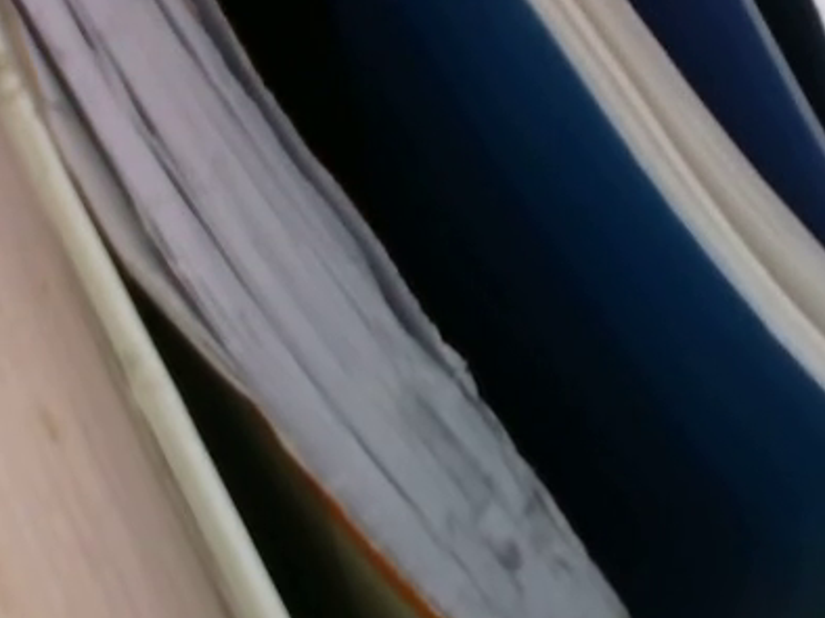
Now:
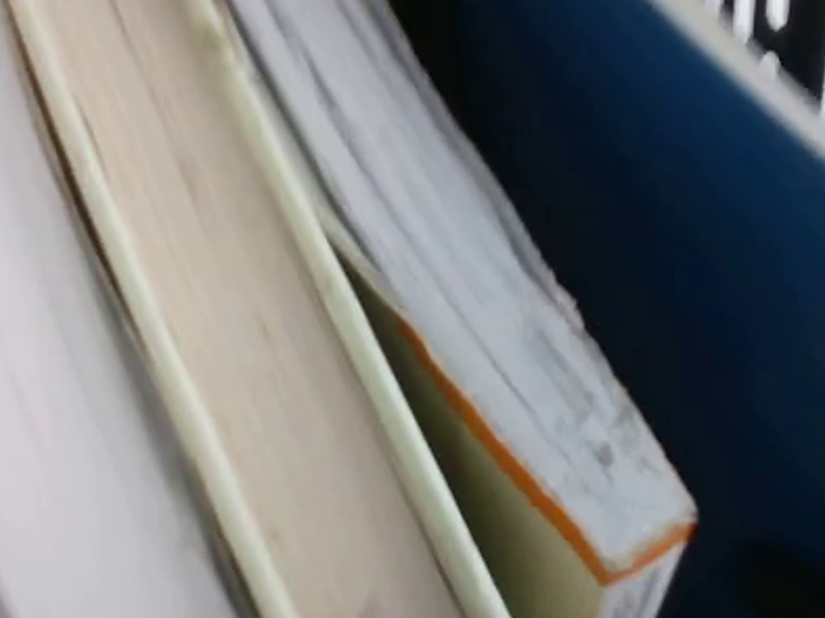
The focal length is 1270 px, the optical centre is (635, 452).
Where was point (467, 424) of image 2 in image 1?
[335, 525]
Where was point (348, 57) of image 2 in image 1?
[173, 71]
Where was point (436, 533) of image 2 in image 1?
out of view
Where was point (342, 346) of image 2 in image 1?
[156, 443]
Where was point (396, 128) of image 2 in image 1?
[234, 156]
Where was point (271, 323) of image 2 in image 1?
[61, 419]
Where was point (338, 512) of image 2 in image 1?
out of view
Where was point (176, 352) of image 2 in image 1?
out of view
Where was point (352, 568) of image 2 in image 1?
out of view
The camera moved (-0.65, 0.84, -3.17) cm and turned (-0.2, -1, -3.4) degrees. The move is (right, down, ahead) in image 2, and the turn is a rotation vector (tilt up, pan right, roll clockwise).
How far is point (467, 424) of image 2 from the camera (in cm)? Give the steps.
Match in image 1: (335, 525)
Lens distortion: small
With the camera's turn undone = (335, 525) rotated by (0.2, 1, 3.4) degrees = (355, 503)
Shift in x = 355 - 467 = -112 px
Pixels from centre = 355 - 635 = -280 px
Depth = (focal length * move right - pixels from centre * move ahead) / shift = (1270 * (-0.65) - (-280) * (-3.17)) / (-112) = (-825.5 - 887.6) / (-112) = -1713.1 / (-112) = 15.3 cm
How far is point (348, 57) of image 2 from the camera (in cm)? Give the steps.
Match in image 1: (173, 71)
Lens distortion: small
With the camera's turn undone = (173, 71) rotated by (0.2, 1, 3.4) degrees = (221, 43)
Shift in x = 221 - 348 = -127 px
Pixels from centre = 221 - 635 = -414 px
Depth = (focal length * move right - pixels from centre * move ahead) / shift = (1270 * (-0.65) - (-414) * (-3.17)) / (-127) = (-825.5 - 1312.38) / (-127) = -2137.88 / (-127) = 16.8 cm
